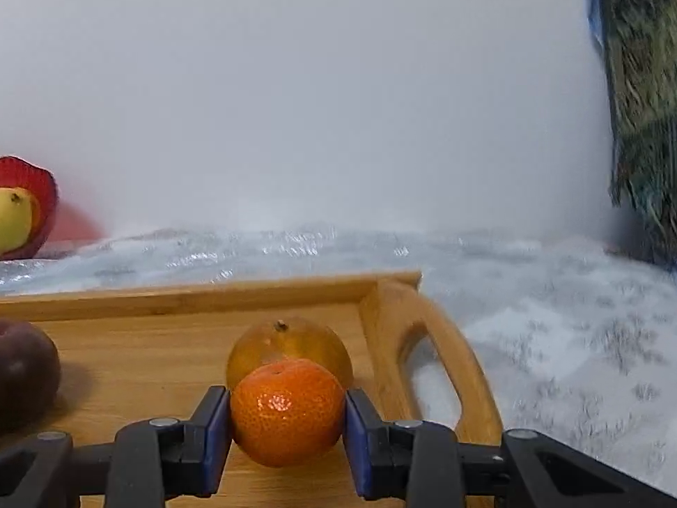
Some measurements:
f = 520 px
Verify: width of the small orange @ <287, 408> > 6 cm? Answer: No.
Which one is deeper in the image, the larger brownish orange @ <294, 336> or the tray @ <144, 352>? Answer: tray
